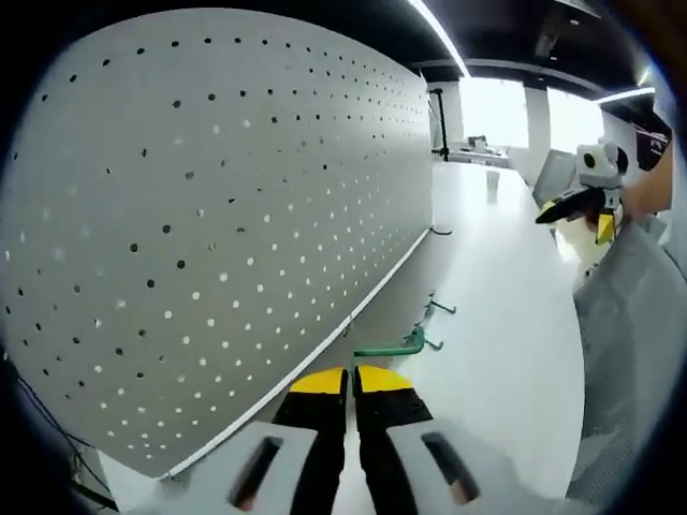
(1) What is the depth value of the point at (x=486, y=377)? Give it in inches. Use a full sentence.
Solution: Looking through the camera, the point at (x=486, y=377) is about 7.7in away.
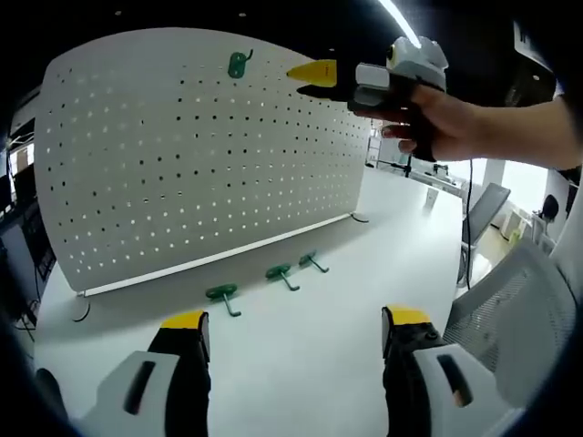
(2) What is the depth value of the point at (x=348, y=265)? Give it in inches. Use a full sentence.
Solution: Looking through the camera, the point at (x=348, y=265) is about 13.4in away.
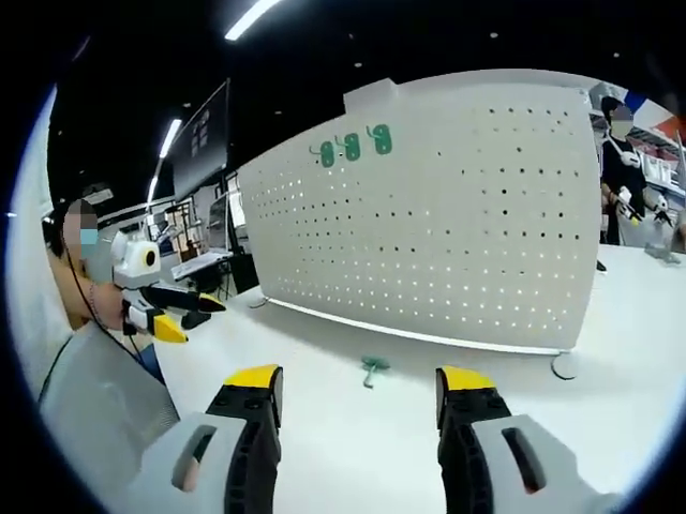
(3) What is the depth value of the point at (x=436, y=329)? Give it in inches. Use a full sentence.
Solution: Looking through the camera, the point at (x=436, y=329) is about 13.1in away.
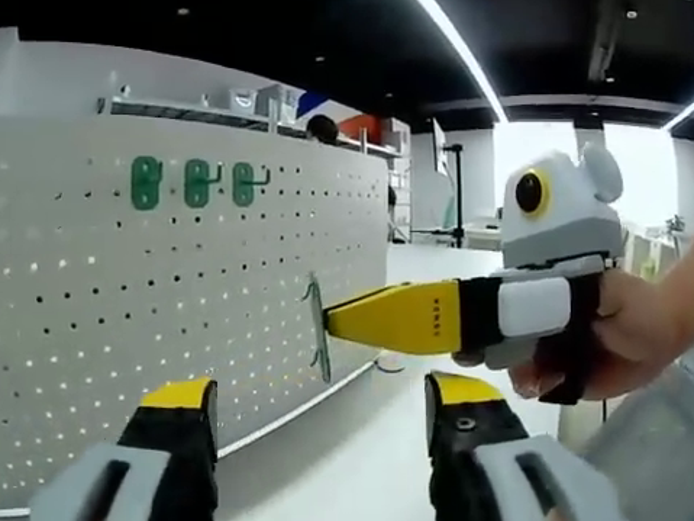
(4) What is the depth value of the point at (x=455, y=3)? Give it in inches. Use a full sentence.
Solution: Looking through the camera, the point at (x=455, y=3) is about 79.1in away.
